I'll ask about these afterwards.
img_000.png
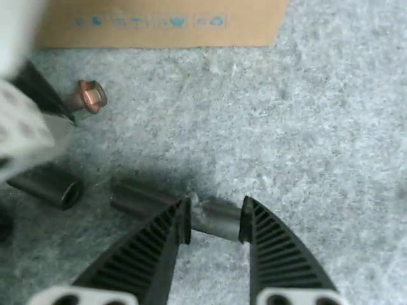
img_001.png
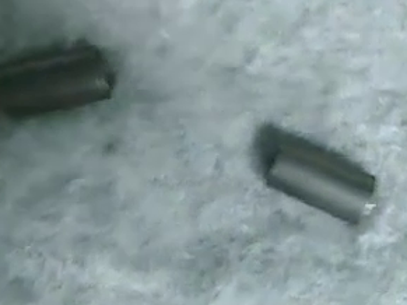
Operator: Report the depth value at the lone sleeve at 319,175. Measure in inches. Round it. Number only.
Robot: 8
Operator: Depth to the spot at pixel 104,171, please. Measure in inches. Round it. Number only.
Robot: 9
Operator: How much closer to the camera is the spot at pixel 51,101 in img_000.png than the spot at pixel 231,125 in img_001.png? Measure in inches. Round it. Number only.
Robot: 3
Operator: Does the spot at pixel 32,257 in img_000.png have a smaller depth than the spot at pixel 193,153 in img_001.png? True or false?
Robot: true
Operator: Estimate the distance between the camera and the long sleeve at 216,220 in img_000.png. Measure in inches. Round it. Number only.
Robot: 6
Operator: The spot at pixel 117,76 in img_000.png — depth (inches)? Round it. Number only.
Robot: 7
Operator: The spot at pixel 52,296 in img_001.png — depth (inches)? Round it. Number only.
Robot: 8
